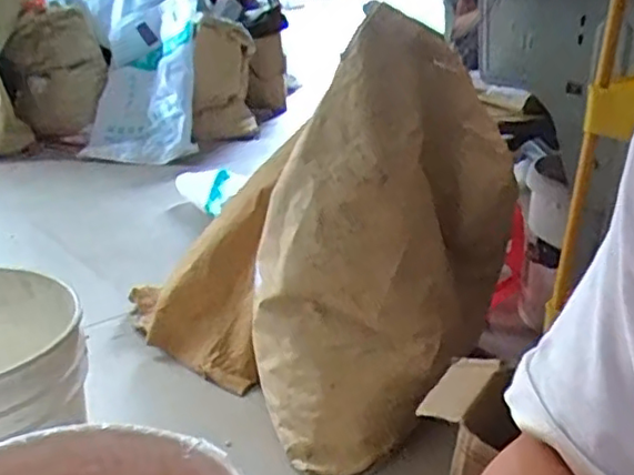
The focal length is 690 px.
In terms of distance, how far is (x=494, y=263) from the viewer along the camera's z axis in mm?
1182

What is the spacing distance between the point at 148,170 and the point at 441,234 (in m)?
1.65

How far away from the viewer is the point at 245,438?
1.14 meters

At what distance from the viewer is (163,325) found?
1339mm

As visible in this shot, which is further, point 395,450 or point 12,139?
point 12,139

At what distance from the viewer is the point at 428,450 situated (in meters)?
1.07

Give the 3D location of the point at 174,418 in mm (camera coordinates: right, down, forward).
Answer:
(-242, 309, 1174)

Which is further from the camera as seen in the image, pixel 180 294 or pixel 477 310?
pixel 180 294

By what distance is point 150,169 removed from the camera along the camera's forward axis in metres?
2.51

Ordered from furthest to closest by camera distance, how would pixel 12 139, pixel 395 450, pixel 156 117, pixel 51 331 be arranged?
pixel 156 117 → pixel 12 139 → pixel 395 450 → pixel 51 331

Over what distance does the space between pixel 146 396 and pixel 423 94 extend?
0.72m

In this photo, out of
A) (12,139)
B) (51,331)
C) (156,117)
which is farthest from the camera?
(156,117)

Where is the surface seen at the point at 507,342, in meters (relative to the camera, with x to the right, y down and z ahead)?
(0.424, 0.233, 1.554)

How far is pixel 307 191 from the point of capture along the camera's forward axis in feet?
3.38

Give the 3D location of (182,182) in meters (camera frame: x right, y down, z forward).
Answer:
(-0.400, -0.164, 2.056)

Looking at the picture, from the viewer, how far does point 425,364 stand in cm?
107.7

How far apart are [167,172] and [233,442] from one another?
157.8 centimetres

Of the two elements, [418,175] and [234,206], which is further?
[234,206]

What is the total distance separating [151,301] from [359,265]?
0.57m

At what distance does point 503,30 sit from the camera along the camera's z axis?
1118 mm

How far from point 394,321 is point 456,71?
373 mm

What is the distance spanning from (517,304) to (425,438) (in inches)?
20.37

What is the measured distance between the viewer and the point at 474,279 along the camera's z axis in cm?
115.6
